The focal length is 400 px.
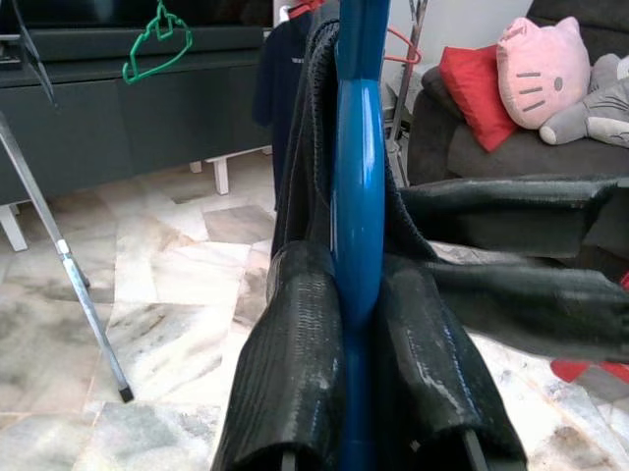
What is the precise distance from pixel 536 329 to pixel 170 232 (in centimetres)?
143.3

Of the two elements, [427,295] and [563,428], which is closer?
[427,295]

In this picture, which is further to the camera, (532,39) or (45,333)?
(532,39)

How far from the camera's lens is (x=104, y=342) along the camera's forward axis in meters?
0.86

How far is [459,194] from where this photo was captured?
0.363 feet

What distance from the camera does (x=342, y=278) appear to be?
75 mm

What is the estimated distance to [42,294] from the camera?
3.655ft

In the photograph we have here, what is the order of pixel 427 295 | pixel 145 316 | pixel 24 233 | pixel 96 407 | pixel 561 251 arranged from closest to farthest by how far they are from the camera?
pixel 427 295 → pixel 561 251 → pixel 96 407 → pixel 145 316 → pixel 24 233

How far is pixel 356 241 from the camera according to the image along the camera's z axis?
7.4 centimetres

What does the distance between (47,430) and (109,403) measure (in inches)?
4.65

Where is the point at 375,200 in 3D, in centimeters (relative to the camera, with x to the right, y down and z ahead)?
(1.1, -0.7, 7.6)

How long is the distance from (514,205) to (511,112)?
1353 mm

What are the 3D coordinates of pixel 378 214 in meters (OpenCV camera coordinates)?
(0.012, -0.004, 0.076)

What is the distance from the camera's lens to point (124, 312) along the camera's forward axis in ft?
3.57

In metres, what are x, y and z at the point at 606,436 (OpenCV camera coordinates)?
(0.677, 0.475, 0.920)

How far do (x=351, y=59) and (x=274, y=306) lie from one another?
5.1cm

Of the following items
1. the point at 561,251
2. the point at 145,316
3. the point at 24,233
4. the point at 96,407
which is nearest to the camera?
the point at 561,251

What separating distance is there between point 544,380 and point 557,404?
6.8cm

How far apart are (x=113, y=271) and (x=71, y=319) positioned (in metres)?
0.20

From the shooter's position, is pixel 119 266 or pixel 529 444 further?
pixel 119 266

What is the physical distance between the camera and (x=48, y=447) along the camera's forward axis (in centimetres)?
79.3

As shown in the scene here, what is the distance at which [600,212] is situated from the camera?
0.10 metres

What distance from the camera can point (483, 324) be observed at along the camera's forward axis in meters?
0.10
